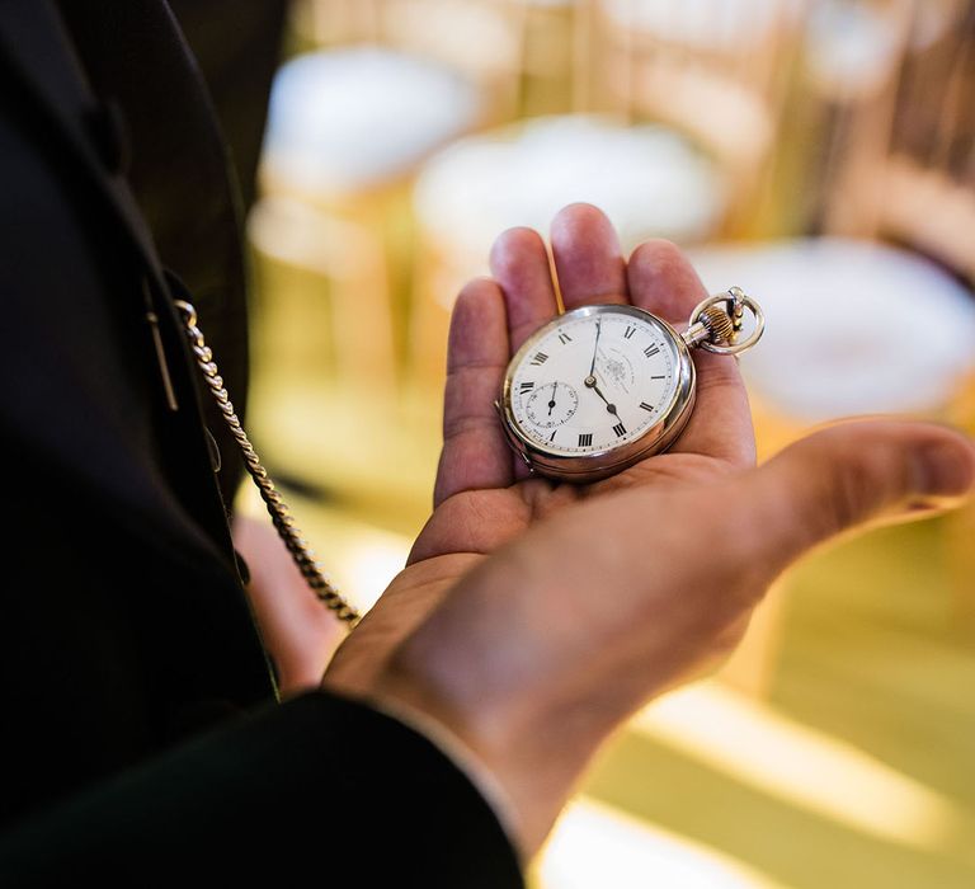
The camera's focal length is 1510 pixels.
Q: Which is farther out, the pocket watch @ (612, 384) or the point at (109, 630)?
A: The pocket watch @ (612, 384)
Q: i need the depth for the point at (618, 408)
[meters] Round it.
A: 0.36 m
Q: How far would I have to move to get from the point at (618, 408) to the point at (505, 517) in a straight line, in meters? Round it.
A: 0.05 m
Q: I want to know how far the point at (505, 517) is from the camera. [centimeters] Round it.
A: 33 cm
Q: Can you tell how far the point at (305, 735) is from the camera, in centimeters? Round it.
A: 25 cm
